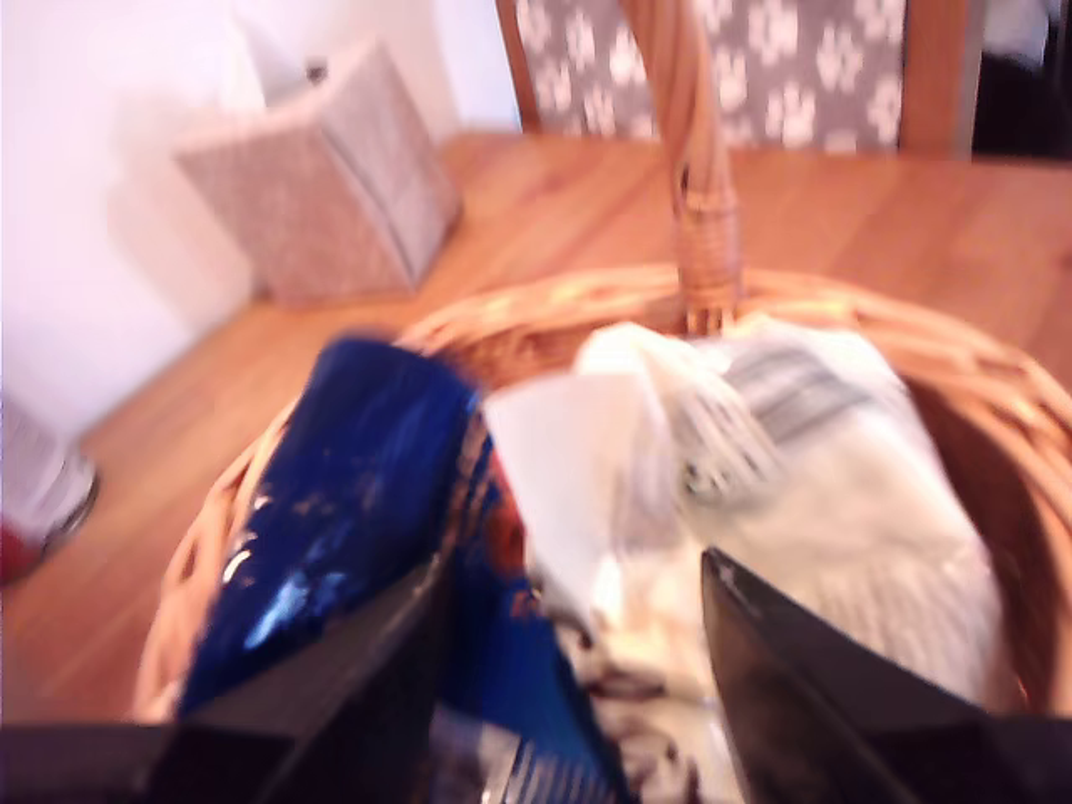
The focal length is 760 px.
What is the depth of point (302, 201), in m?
0.442
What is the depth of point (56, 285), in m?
0.466
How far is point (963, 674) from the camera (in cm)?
11.5
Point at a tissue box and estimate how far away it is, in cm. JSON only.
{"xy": [329, 185], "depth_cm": 42.8}
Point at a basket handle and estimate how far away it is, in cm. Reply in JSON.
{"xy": [672, 42], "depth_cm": 14.2}
